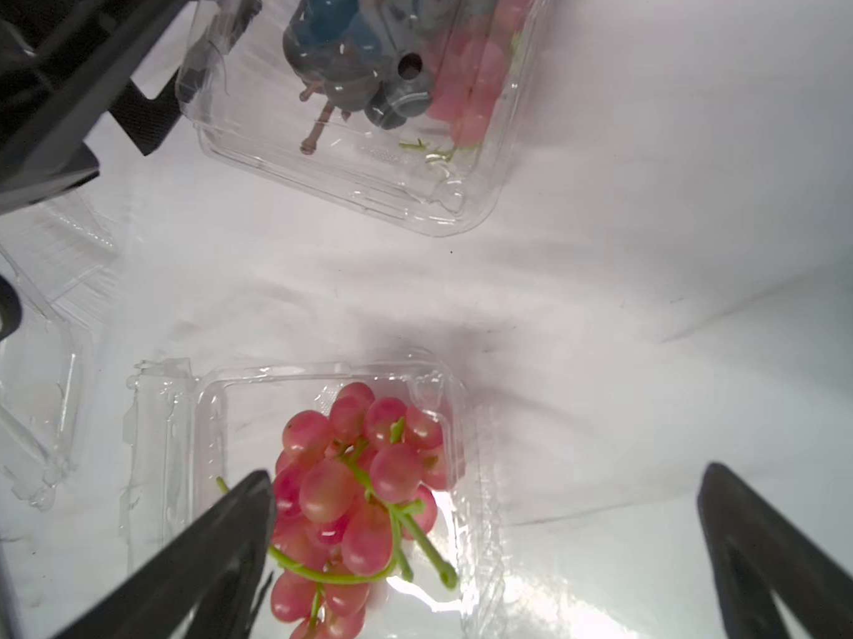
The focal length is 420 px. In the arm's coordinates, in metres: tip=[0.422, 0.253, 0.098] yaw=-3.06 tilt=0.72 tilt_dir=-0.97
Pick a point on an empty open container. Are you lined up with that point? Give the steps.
Empty open container: at (35, 358)
Where the gripper would land if it went straight down: (564, 428)
Error right in the image ≈ -0.436 m
Error up in the image ≈ 0.011 m
Image right, in the arm's axes = (cos(yaw), sin(yaw)) = (cos(-3.06), sin(-3.06)) = (-0.997, -0.082)
Image up, in the arm's axes = (-sin(yaw), cos(yaw)) = (0.082, -0.997)
Move = error right * image right + error up * image up = -0.436 * (-0.997, -0.082) + 0.011 * (0.082, -0.997) = (0.436, 0.025) m
Goal = tip + move = (0.422, 0.253) + (0.436, 0.025) = (0.858, 0.278) m
Distance to move = sqrt(0.436^2 + 0.025^2) = 0.437 m
Lined up (within 0.02 m)? 0.437 >= 0.02, so no
